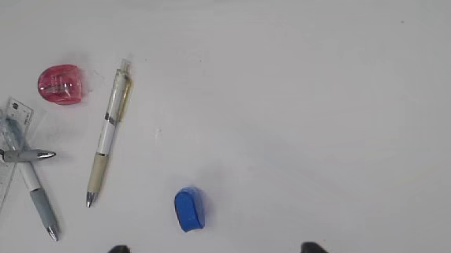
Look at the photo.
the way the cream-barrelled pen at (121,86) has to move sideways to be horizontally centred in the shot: right.
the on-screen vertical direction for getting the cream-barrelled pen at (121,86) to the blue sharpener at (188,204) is down
